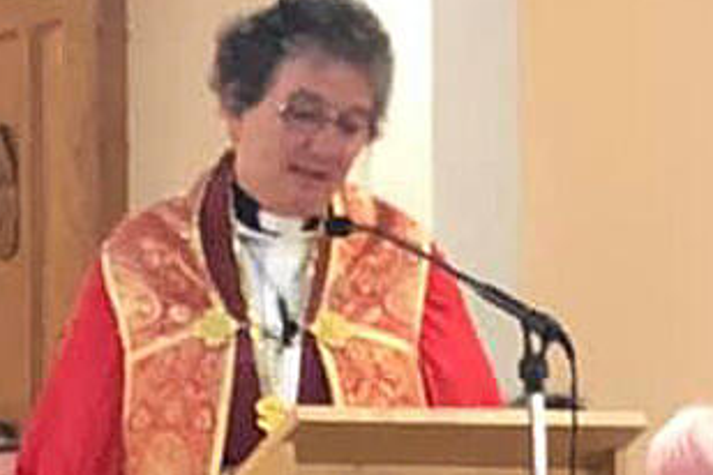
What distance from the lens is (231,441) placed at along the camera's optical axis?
7.60 m

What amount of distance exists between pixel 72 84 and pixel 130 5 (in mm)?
2062

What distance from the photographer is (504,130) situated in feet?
35.2

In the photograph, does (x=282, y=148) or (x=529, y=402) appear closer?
(x=529, y=402)

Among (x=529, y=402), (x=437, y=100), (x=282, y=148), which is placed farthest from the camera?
(x=437, y=100)

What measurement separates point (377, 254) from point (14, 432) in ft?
32.8

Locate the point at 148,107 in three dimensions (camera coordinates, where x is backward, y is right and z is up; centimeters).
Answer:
(-1991, -73, 46)

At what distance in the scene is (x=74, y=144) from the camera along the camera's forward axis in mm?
18256

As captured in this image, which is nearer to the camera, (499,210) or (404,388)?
(404,388)

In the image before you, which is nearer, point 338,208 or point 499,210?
point 338,208

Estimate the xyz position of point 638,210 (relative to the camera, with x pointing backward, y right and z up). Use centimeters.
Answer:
(-1698, 84, 8)

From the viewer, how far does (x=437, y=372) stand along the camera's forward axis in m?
7.81

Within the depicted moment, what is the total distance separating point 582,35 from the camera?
17110mm

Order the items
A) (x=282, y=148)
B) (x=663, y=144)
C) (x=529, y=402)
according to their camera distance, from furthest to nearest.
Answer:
(x=663, y=144) > (x=282, y=148) > (x=529, y=402)

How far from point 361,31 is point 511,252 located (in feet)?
11.4

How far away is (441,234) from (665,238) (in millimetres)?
6317

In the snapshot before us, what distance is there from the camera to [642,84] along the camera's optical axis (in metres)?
17.0

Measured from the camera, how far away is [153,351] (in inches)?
298

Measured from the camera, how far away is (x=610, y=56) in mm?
17057

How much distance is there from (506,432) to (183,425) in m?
1.32

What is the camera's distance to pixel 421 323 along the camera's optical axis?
7792 mm

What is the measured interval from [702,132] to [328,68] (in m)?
9.47

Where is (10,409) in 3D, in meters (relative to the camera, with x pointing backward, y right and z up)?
(-18.64, -1.14, -0.57)
